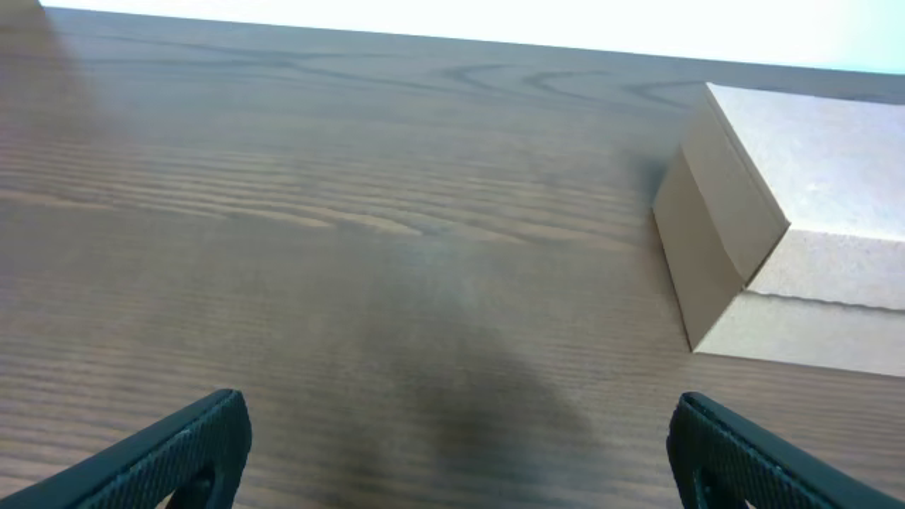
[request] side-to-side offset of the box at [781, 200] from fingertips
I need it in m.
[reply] Right 0.14 m.
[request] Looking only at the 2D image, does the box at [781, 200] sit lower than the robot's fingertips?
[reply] No.
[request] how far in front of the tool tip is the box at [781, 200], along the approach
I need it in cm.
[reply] 12 cm.
